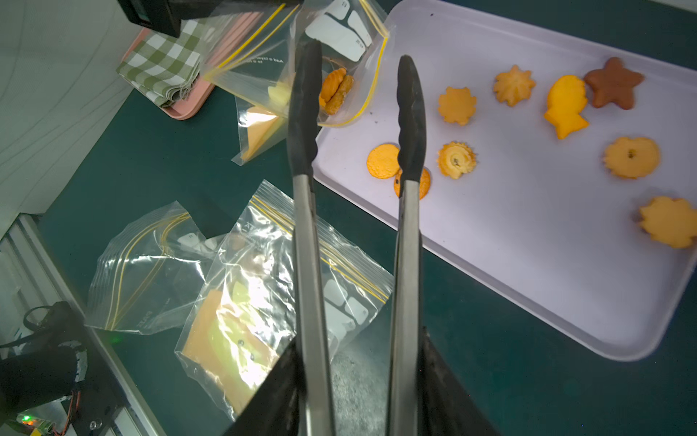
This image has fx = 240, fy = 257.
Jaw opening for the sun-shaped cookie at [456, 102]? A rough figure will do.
Something like 4 cm.

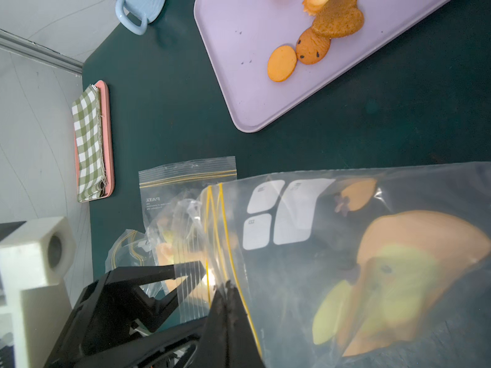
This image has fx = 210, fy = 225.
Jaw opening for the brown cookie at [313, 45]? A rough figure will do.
Something like 4 cm.

